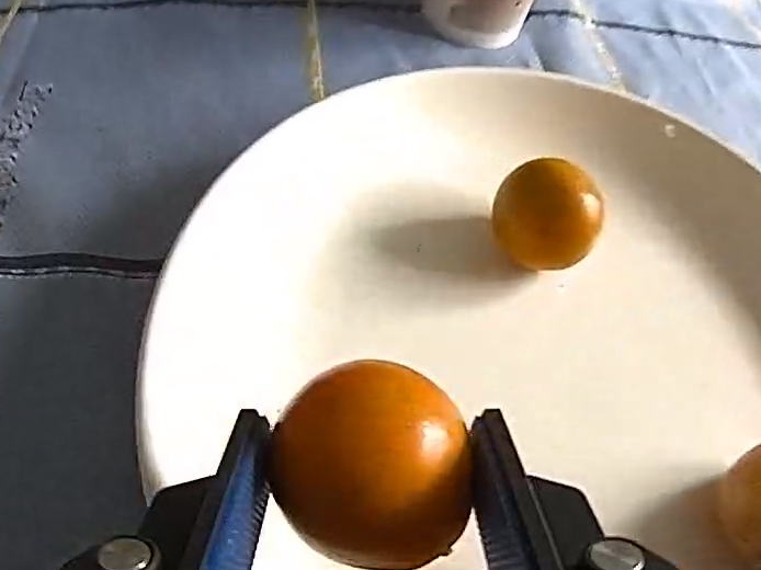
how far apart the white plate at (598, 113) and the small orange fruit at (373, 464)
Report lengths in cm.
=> 19.9 cm.
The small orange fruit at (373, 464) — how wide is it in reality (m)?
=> 0.034 m.
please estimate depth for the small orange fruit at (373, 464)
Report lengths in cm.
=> 10.3 cm.
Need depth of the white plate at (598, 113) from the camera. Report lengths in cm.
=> 25.4 cm.
